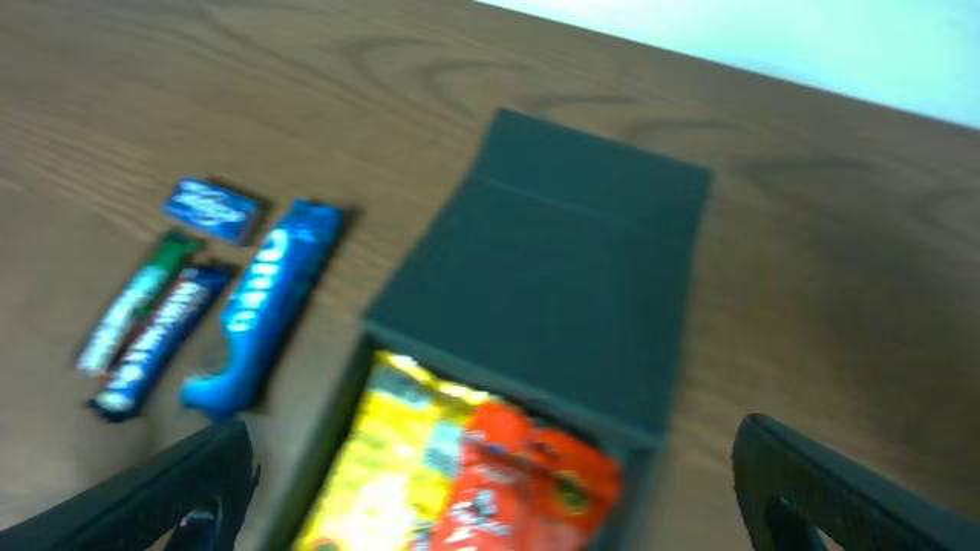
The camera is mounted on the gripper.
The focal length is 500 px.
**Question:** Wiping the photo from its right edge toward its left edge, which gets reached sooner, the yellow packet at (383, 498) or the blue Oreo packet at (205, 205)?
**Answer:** the yellow packet

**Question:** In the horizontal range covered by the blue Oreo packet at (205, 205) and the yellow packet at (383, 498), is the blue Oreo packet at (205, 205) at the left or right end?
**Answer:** left

